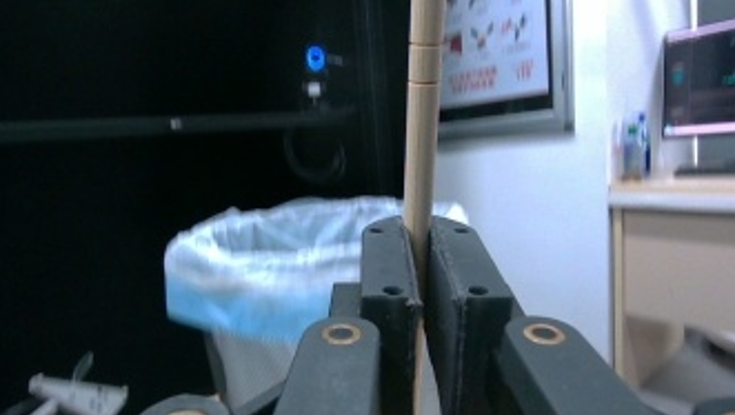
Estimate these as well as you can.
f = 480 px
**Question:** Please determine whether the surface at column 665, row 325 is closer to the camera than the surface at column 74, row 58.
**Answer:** no

